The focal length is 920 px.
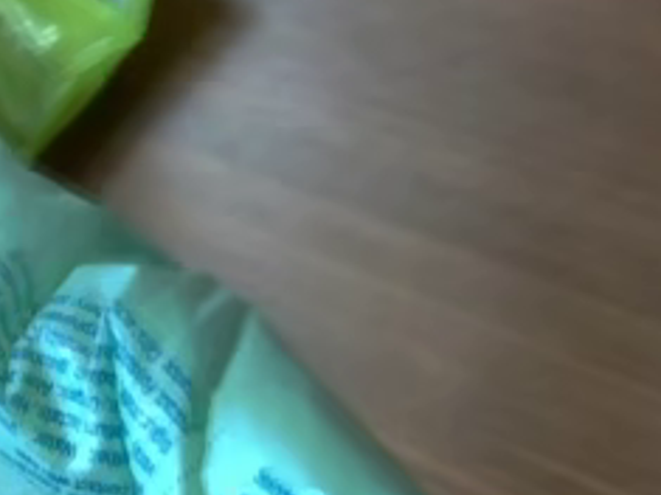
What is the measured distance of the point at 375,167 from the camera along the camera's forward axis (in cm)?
22.3

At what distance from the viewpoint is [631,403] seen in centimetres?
19.5

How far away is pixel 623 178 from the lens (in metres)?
0.201

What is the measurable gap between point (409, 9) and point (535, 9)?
0.098 feet

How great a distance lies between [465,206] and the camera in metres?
0.214

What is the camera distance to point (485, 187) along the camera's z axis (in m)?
0.212

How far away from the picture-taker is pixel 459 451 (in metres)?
0.208

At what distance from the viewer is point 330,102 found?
23.0 cm

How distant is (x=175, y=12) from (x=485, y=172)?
0.098 m

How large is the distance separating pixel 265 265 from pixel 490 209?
0.058 m

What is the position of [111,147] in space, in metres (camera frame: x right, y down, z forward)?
(-0.062, -0.028, 0.254)

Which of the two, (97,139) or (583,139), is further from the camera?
(97,139)

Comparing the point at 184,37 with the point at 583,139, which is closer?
the point at 583,139

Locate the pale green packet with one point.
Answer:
(85, 459)

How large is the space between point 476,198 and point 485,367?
39 millimetres

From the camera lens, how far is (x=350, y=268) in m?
0.223

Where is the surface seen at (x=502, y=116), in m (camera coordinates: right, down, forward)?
(0.038, -0.029, 0.213)
